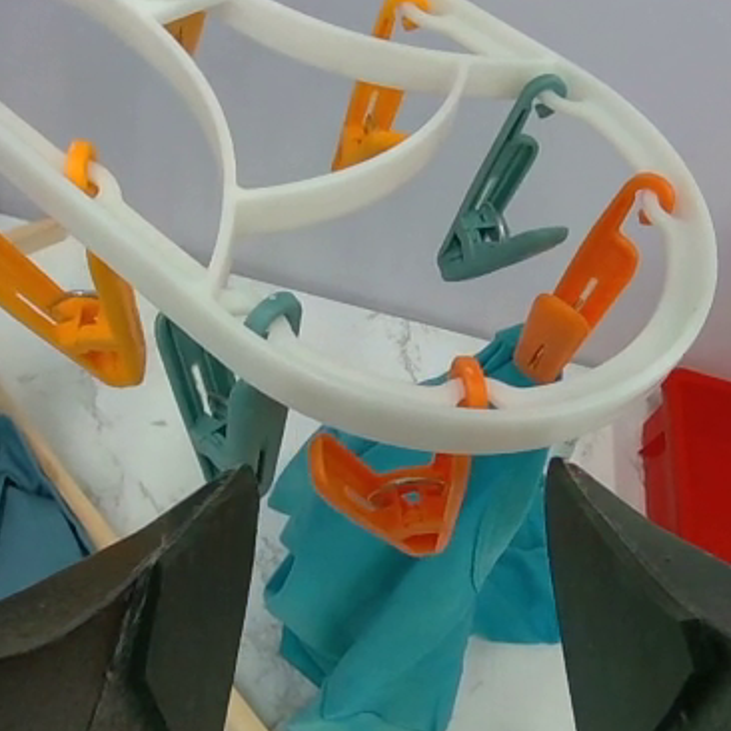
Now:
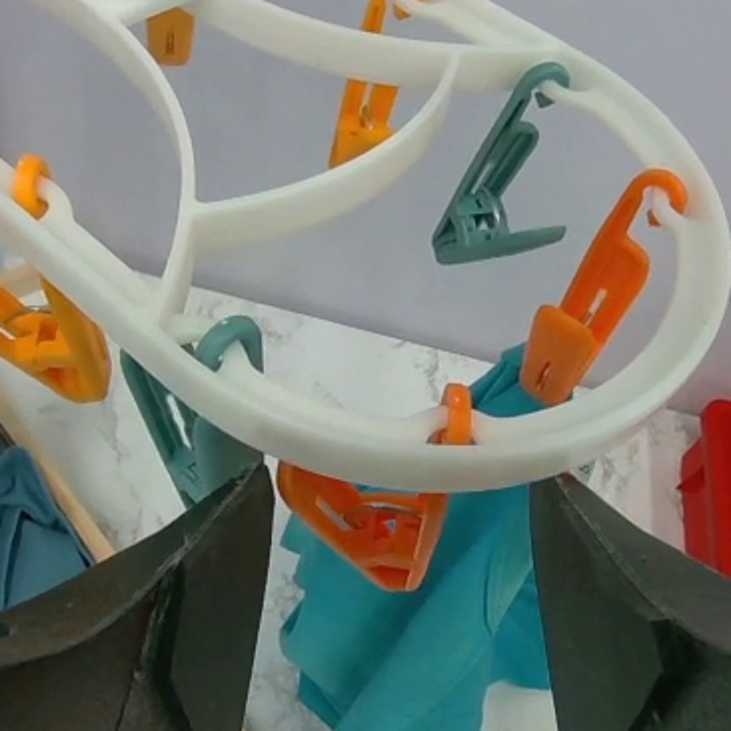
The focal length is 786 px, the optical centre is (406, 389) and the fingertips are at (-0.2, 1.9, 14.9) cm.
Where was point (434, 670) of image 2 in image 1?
[422, 625]
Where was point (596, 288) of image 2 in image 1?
[587, 278]
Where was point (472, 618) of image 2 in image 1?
[460, 576]
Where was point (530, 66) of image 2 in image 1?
[531, 78]
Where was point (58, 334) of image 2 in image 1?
[100, 318]
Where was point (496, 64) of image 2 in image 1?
[500, 75]
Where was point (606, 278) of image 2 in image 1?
[597, 269]
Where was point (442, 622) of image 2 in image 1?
[432, 580]
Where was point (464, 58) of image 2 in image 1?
[472, 68]
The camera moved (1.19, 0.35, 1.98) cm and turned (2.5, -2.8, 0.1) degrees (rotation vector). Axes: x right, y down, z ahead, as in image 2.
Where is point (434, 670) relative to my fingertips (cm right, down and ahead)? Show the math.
Same point in image 1: (422, 625)
Lens distortion: small
With the camera's turn undone = (422, 625) rotated by (-2.5, 2.8, -0.1) degrees = (461, 663)
Parallax in x = 461 - 434 = 27 px
Pixels from centre = 461 - 406 = 55 px
Depth = (focal length * move right - pixels from centre * move ahead) / parallax = (786 * 1.19 - 55 * 1.98) / 27 = (935.34 - 108.9) / 27 = 826.44 / 27 = 30.6 cm
Right of the camera = (x - centre x) * depth / focal length = (434 - 406) * 30.6 / 786 = 1.1 cm
Down from the camera = (y - centre y) * depth / focal length = (670 - 389) * 30.6 / 786 = 10.9 cm
From the fingertips = (right, down, depth) - fingertips = (1.1, 10.9, 30.6) - (-0.2, 1.9, 14.9) = (1.3, 9.0, 15.7) cm
Between the fingers? no
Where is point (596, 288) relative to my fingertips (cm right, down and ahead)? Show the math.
Same point in image 1: (587, 278)
Lens distortion: small
With the camera's turn undone = (587, 278) rotated by (-2.5, 2.8, -0.1) degrees = (627, 311)
Parallax in x = 627 - 596 = 31 px
Pixels from centre = 627 - 406 = 221 px
Depth = (focal length * move right - pixels from centre * move ahead) / parallax = (786 * 1.19 - 221 * 1.98) / 31 = (935.34 - 437.58) / 31 = 497.76 / 31 = 16.1 cm
Right of the camera = (x - centre x) * depth / focal length = (596 - 406) * 16.1 / 786 = 3.9 cm
Down from the camera = (y - centre y) * depth / focal length = (288 - 389) * 16.1 / 786 = -2.1 cm
From the fingertips = (right, down, depth) - fingertips = (3.9, -2.1, 16.1) - (-0.2, 1.9, 14.9) = (4.1, -4.0, 1.2) cm
Between the fingers? no
